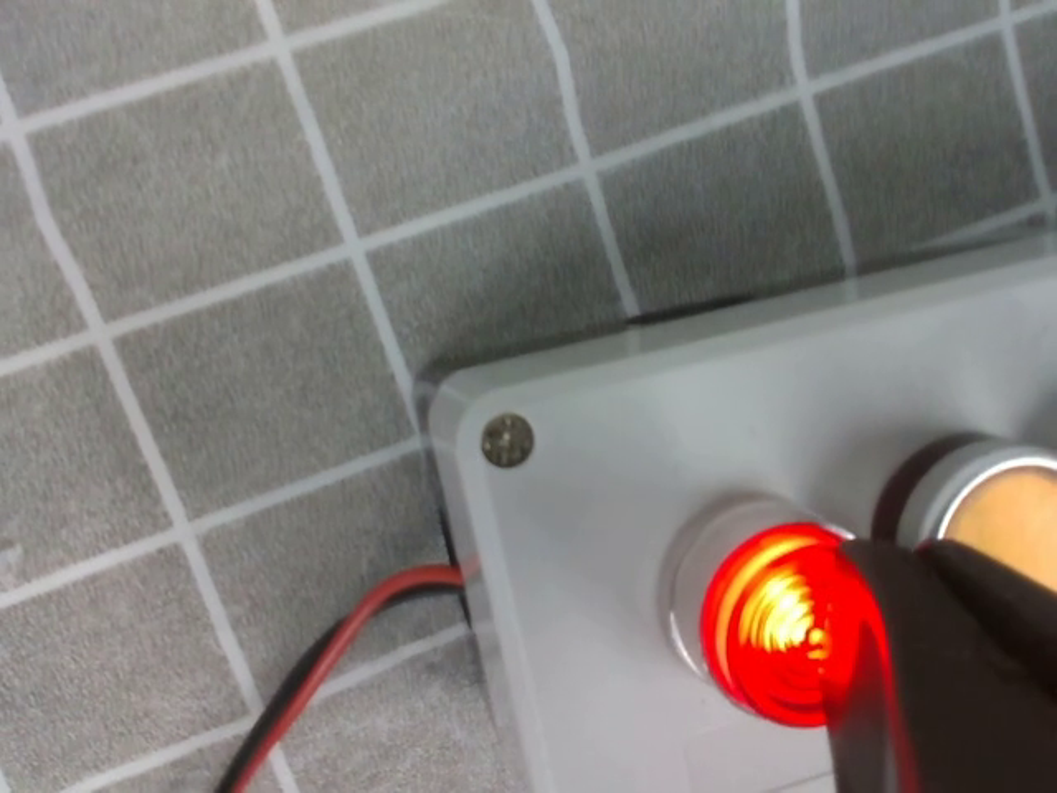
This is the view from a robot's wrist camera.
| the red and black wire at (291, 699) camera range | 19 cm. |
